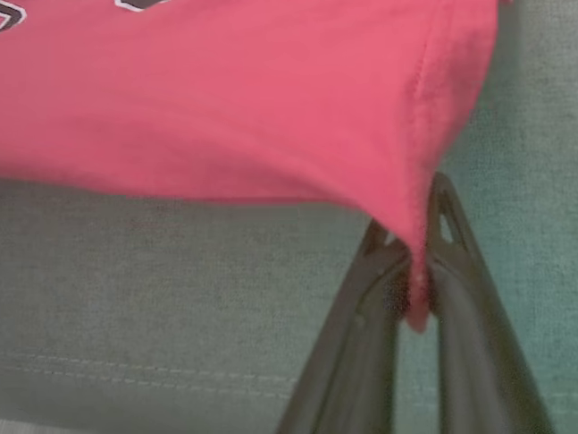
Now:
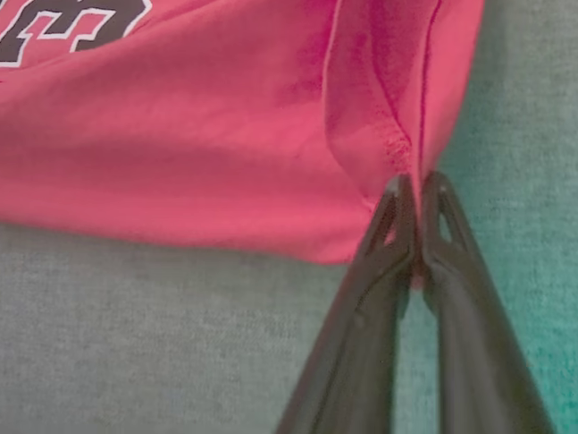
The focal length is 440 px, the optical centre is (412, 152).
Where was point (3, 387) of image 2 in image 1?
[43, 300]
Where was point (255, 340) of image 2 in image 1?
[245, 248]
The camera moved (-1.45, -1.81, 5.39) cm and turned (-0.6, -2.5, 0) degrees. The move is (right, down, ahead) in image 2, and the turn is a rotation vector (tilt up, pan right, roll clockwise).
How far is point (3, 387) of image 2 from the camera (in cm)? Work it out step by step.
In image 1: (43, 300)
Lens distortion: too large to triangulate
Estimated depth ≈ 14.8 cm
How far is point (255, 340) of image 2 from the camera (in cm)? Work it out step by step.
In image 1: (245, 248)
Lens distortion: small
Corrected for the turn = (245, 248) rotated by (0.6, 2.5, 0) degrees = (267, 242)
Parallax in y = 242 − 340 = -98 px
Pixels from centre = 242 − 152 = 90 px
Depth = (focal length × move down − pixels from centre × move ahead) ÷ parallax = (440 × (-1.81) − 90 × 5.39) ÷ (-98) = (-796.4 − 485.1) ÷ (-98) = -1281.5 ÷ (-98) = 13.1 cm
